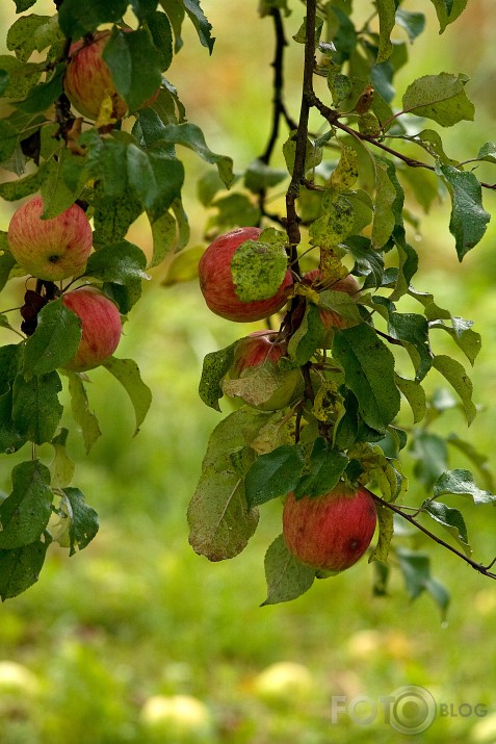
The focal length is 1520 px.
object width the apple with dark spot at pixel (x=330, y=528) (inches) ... 2.7
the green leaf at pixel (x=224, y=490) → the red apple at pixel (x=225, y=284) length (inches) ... 6.0
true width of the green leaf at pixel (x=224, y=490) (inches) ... 1.9
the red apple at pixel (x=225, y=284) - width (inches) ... 2.6
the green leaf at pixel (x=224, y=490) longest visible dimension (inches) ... 4.4
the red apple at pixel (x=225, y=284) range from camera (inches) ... 44.1
